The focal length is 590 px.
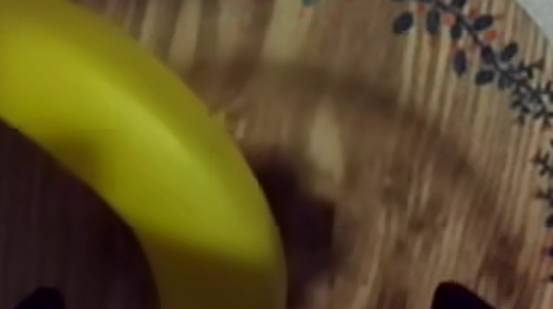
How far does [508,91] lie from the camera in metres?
0.194

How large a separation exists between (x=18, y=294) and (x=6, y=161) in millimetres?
43

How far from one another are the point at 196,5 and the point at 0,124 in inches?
2.57

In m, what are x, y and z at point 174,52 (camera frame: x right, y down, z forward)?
(-0.029, -0.029, 0.162)

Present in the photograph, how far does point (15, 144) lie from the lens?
6.09 inches

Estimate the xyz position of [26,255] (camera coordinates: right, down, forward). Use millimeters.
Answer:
(-74, 31, 163)

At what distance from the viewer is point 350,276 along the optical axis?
0.195 m

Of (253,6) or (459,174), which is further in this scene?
(459,174)

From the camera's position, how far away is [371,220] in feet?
0.630

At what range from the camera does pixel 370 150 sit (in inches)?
7.34

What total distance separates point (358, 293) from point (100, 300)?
8.6cm

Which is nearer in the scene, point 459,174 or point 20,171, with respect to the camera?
point 20,171

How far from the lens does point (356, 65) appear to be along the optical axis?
7.03 inches

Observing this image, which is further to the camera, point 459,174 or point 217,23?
point 459,174

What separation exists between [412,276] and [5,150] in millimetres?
141

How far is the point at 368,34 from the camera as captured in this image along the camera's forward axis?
6.97 inches

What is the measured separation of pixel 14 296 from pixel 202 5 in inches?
4.14

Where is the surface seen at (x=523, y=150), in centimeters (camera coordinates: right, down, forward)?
(9.0, -0.1, 20.1)

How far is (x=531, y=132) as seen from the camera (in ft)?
0.654

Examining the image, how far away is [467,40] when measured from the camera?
0.608 feet

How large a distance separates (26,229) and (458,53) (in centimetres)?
14.7
